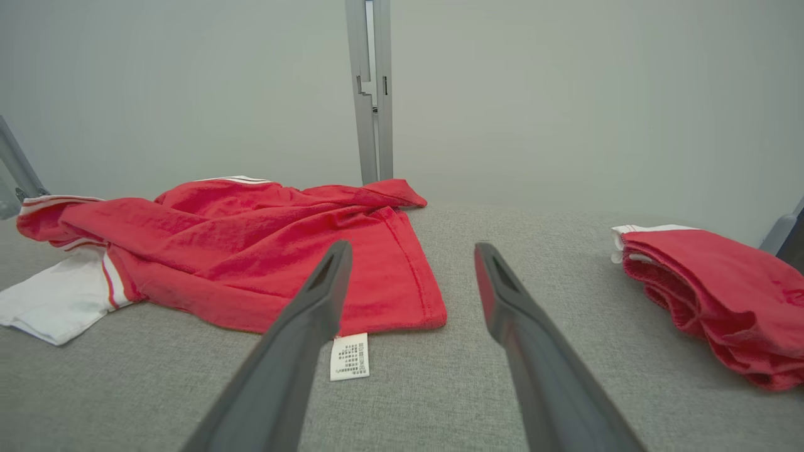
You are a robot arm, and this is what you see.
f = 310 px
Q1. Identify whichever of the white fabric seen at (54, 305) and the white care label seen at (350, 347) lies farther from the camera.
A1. the white fabric

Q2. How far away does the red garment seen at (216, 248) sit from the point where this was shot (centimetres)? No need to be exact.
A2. The depth is 29 cm.

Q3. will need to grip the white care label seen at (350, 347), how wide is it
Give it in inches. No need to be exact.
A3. That'd be about 1 in.

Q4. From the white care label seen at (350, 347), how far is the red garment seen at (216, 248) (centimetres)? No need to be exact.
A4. That's roughly 17 cm.

